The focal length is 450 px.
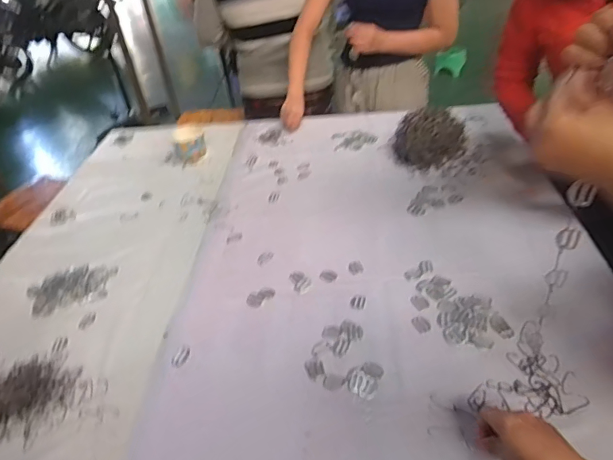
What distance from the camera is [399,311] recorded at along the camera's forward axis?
765 mm

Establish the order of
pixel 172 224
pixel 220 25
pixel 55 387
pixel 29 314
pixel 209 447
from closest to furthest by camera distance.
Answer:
pixel 209 447, pixel 55 387, pixel 29 314, pixel 172 224, pixel 220 25

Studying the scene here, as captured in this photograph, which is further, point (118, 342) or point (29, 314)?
point (29, 314)

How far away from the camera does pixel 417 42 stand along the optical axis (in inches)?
50.74

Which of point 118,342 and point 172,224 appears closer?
point 118,342

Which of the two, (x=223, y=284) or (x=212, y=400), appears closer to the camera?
(x=212, y=400)

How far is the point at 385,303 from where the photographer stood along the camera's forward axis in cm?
78.5

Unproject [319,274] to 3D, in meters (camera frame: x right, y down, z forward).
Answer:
(0.023, 0.086, 0.857)

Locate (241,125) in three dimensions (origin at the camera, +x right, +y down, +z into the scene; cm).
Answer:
(-21.0, -33.5, 144.4)

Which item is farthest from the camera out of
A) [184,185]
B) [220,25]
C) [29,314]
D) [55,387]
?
[220,25]

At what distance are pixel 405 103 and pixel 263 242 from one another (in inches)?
27.78

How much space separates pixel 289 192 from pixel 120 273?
42.8 centimetres

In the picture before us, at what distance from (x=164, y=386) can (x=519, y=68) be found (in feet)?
3.282

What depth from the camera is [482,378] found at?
25.67 inches

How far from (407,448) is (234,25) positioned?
1.375 metres

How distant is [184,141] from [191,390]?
0.767 m

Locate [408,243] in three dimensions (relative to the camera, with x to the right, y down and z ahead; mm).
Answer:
(206, 28, 919)

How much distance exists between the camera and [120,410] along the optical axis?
25.94 inches

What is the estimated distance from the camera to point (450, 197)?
1011mm

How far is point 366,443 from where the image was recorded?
1.945 ft

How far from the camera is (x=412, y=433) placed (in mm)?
595

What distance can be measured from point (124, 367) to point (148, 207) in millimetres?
475

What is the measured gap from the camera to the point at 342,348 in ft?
2.337
